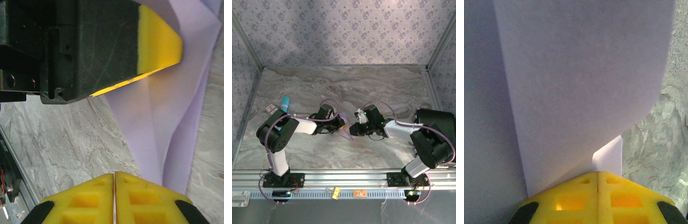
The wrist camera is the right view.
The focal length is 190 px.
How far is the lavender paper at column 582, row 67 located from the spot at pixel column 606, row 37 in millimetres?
approx 17 mm
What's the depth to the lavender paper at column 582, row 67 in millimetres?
About 69 mm from the camera.
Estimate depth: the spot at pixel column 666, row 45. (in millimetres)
Approximately 113 mm.
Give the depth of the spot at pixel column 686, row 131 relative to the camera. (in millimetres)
It's roughly 206 mm from the lens.
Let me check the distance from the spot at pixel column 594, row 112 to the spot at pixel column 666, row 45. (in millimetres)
roughly 71 mm
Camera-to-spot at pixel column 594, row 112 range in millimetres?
Roughly 80 mm from the viewpoint.
